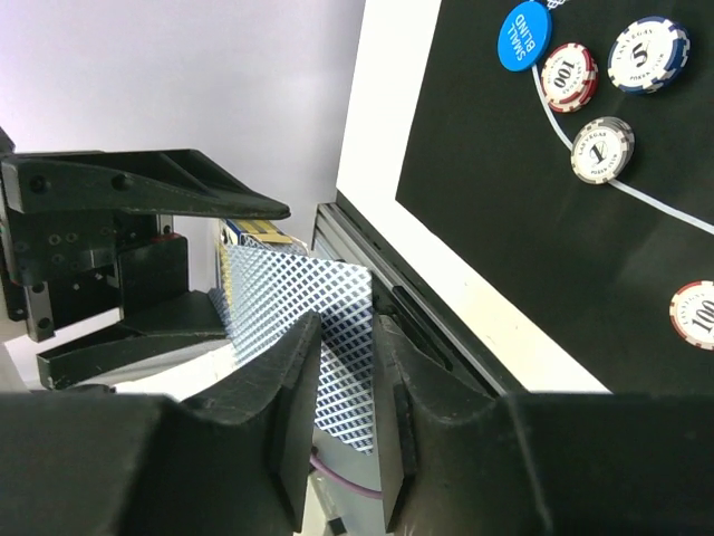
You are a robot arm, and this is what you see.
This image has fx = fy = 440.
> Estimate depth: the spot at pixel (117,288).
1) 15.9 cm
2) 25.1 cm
2
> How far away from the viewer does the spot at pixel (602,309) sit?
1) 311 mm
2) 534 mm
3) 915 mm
1
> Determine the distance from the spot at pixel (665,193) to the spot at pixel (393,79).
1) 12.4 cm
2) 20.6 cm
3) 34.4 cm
3
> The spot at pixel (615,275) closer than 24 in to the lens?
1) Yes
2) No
1
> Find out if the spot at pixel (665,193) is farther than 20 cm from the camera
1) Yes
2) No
1
